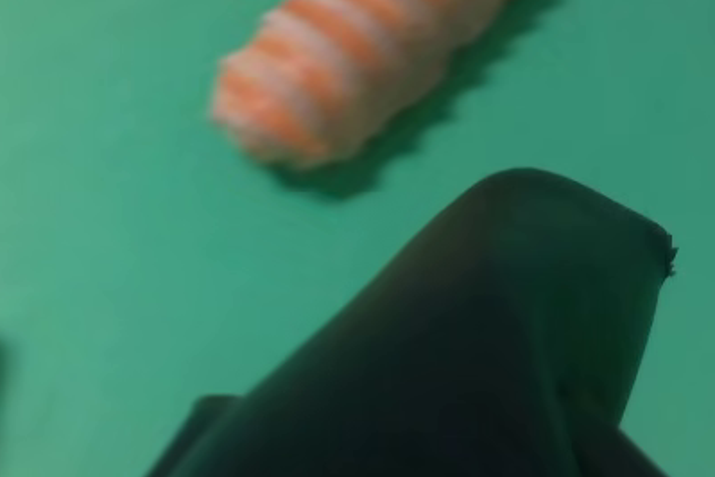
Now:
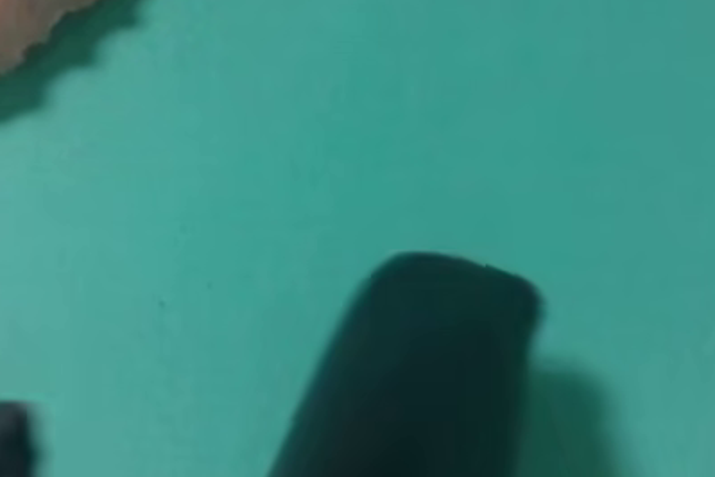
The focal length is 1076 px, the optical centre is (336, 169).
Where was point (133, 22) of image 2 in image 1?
[448, 117]
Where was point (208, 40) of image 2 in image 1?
[514, 130]
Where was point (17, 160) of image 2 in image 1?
[359, 230]
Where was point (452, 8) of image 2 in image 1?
out of view
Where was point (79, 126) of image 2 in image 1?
[408, 203]
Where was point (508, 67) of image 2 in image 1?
out of view
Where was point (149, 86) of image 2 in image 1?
[464, 170]
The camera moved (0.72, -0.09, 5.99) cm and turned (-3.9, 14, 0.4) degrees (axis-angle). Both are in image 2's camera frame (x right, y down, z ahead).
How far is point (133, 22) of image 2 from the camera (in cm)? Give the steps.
Match in image 1: (448, 117)
Lens distortion: small
With the camera's turn undone = (448, 117) rotated by (3.9, -14, -0.4) degrees = (183, 43)
Parallax in x = 183 - 133 = 50 px
Pixels from centre = 183 - 336 = -153 px
Depth = (focal length * move right - pixels from centre * move ahead) / parallax = (1076 * 0.72 - (-153) * 5.99) / 50 = (774.72 - (-916.47)) / 50 = 1691.19 / 50 = 33.8 cm
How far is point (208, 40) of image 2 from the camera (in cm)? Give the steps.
Match in image 1: (514, 130)
Lens distortion: small
With the camera's turn undone = (514, 130) rotated by (3.9, -14, -0.4) degrees = (249, 56)
Parallax in x = 249 - 208 = 41 px
Pixels from centre = 249 - 336 = -87 px
Depth = (focal length * move right - pixels from centre * move ahead) / parallax = (1076 * 0.72 - (-87) * 5.99) / 41 = (774.72 - (-521.13)) / 41 = 1295.85 / 41 = 31.6 cm
